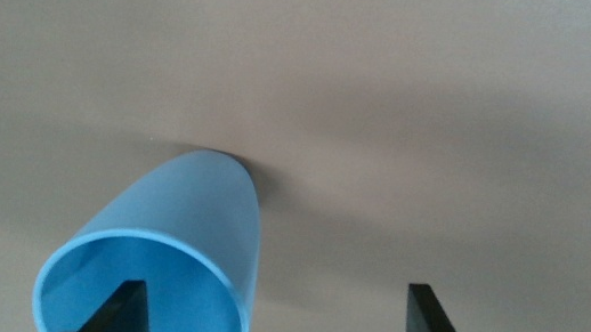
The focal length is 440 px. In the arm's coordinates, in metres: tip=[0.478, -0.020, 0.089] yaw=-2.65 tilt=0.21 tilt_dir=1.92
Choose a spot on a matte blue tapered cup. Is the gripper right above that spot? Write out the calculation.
Matte blue tapered cup: pixel (179, 231)
Going straight down, the gripper lands at: (294, 187)
Gap right in the image: about -0.032 m
Gap up in the image: about 0.031 m, after correcting for the viewing angle (in raw pixels, the point is below the landing spot)
Image right, in the arm's axes = (cos(yaw), sin(yaw)) = (cos(-2.65), sin(-2.65)) = (-0.882, -0.472)
Image up, in the arm's axes = (-sin(yaw), cos(yaw)) = (0.472, -0.882)
Move = gap right * image right + gap up * image up = -0.032 * (-0.882, -0.472) + 0.031 * (0.472, -0.882) = (0.043, -0.012) m
Goal = tip + move = (0.478, -0.020) + (0.043, -0.012) = (0.521, -0.032) m
Distance to move = sqrt(0.043^2 + (-0.012)^2) = 0.045 m
Lined up (within 0.02 m)? 0.045 >= 0.02, so no
